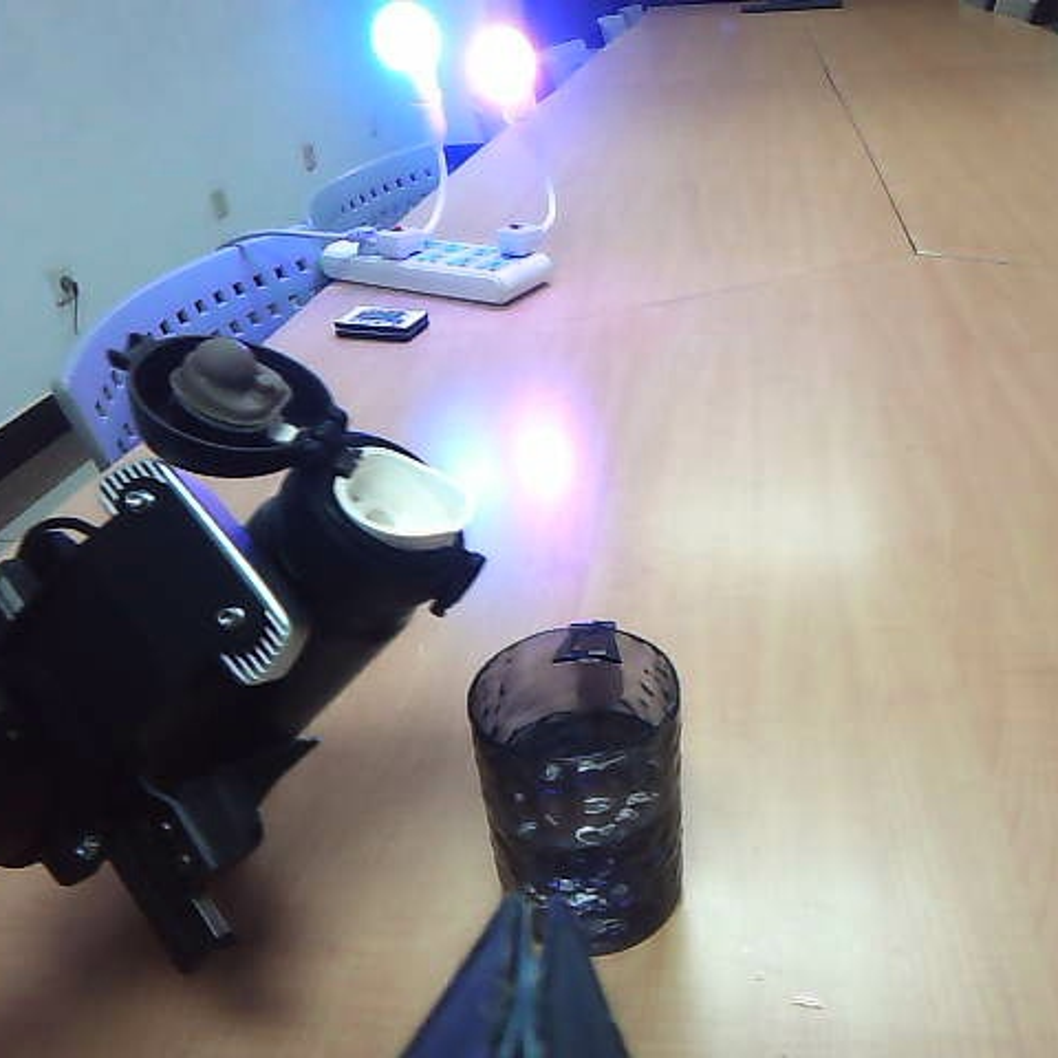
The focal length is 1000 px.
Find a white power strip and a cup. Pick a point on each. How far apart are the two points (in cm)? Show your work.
White power strip: pixel (452, 270), depth ≈ 112.2 cm
Cup: pixel (574, 706), depth ≈ 40.1 cm
Difference across the image ≈ 39.6 cm
Depth difference = 112.2 - 40.1 = 72.1 cm
Distance = √(difference across the image² + depth difference²) = √(39.6² + 72.1²) = 82.3 cm
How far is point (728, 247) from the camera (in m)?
1.242
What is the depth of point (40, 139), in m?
2.709
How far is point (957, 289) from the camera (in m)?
1.050
